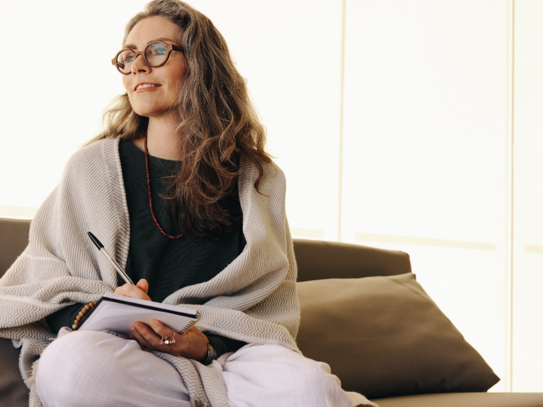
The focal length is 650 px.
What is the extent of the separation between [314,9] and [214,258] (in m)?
2.05

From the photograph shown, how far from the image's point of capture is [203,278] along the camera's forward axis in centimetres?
140

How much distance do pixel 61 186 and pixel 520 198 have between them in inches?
108

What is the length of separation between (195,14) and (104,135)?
1.21 feet

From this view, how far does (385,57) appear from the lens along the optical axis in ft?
11.0

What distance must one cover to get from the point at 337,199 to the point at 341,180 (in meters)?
0.10

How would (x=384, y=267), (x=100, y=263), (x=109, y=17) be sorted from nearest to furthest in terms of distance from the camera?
(x=100, y=263), (x=384, y=267), (x=109, y=17)

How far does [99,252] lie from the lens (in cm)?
135

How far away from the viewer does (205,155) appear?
1.47 meters

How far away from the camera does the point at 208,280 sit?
1.36 meters

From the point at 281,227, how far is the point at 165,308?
526mm

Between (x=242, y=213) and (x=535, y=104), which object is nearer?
(x=242, y=213)

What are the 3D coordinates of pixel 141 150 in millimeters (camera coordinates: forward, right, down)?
(1534, -304, -124)

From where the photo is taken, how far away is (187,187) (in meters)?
1.43

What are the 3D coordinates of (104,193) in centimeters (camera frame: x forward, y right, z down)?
(142, -36, -2)

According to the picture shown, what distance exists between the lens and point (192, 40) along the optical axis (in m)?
1.54

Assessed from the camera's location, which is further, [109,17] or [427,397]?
[109,17]

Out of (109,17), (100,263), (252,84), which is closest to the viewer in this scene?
(100,263)

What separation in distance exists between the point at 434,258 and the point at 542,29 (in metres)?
1.42

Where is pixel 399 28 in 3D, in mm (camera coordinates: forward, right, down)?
(3384, 676, -924)

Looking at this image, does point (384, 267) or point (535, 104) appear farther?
point (535, 104)

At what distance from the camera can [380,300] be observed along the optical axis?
1.80 metres

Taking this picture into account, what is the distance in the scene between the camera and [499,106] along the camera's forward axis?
11.4 feet
